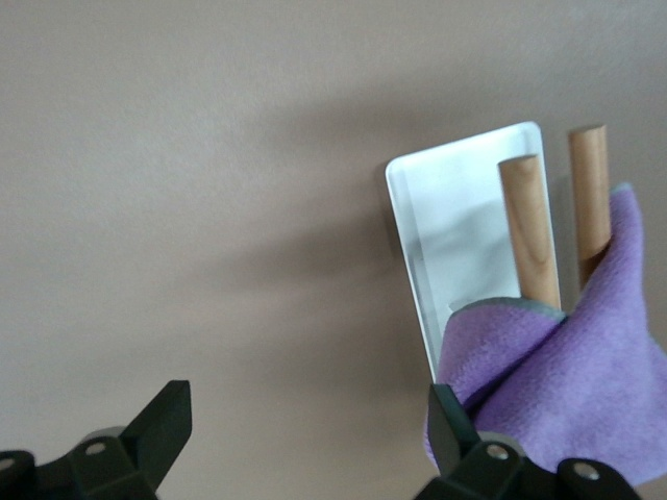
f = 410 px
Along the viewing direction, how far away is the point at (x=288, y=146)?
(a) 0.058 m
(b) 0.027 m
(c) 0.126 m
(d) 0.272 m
(d)
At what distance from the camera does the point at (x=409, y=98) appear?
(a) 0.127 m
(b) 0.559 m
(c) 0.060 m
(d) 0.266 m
(d)
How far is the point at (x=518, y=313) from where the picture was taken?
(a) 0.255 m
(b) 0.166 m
(b)
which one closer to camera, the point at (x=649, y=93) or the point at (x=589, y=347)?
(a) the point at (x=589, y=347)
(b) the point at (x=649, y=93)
(a)
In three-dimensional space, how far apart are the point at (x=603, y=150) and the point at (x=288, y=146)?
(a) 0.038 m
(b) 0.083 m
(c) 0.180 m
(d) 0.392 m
(c)
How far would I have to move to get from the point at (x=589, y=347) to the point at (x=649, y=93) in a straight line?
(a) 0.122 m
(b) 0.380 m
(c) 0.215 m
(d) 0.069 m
(c)
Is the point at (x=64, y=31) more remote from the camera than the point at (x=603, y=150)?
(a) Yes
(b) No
(a)
